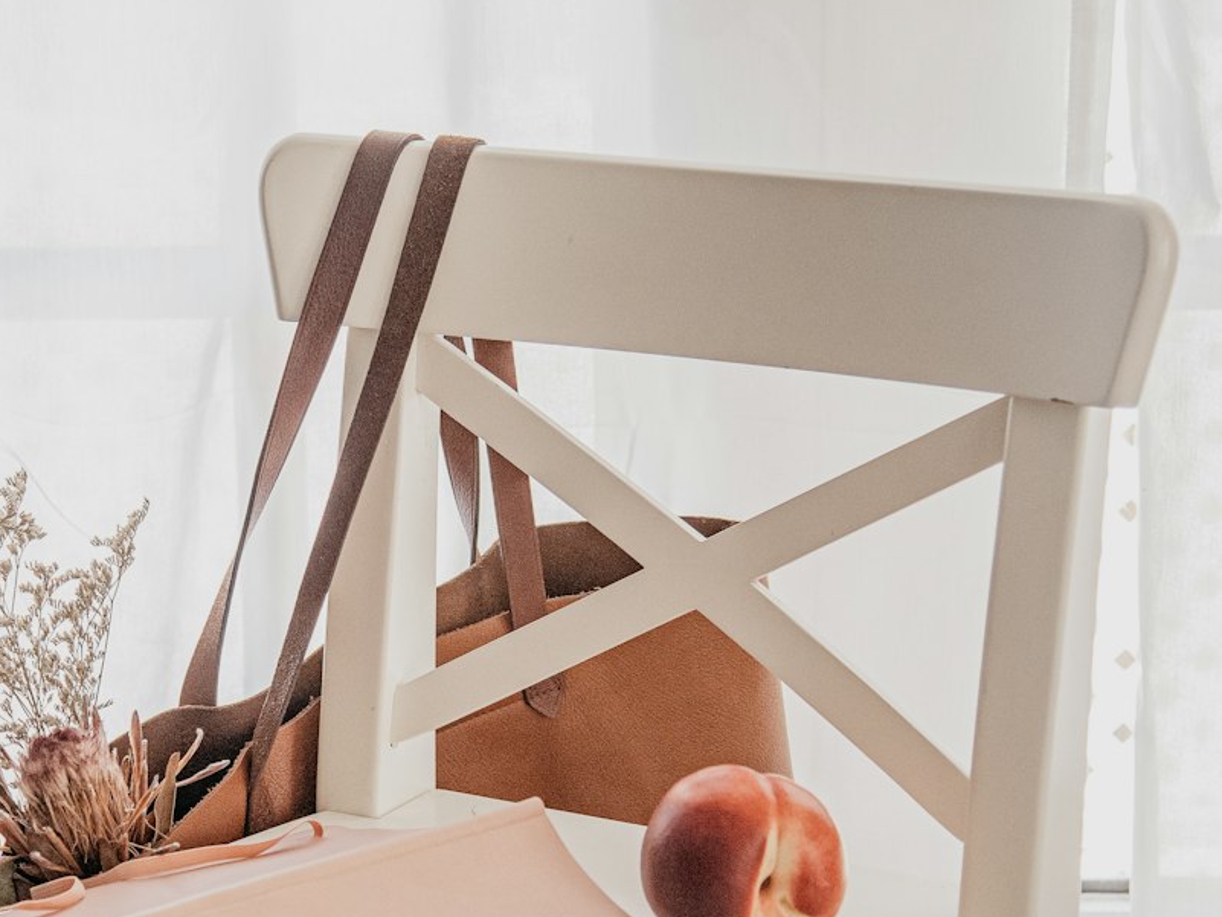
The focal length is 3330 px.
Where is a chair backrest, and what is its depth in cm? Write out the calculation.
Location: (749, 307)
Endpoints: (284, 315), (1093, 505)
Size in pixels = sqrt((1093 - 284)**2 + (505 - 315)**2) = 831 px
Real size ~ 32.2 cm
Distance from the camera = focal length * real size / size in pixels = 3330 * 32.2 / 831 = 129.0 cm
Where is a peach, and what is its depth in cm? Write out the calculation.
Location: (740, 862)
Endpoints: (646, 838), (844, 890)
Size in pixels = sqrt((844 - 646)**2 + (890 - 838)**2) = 205 px
Real size ~ 7.4 cm
Distance from the camera = focal length * real size / size in pixels = 3330 * 7.4 / 205 = 120.2 cm
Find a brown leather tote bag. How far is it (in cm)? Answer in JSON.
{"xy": [487, 751], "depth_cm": 146.5}
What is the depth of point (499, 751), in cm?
146.5
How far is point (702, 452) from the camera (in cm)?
155.8
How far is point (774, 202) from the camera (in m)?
1.279
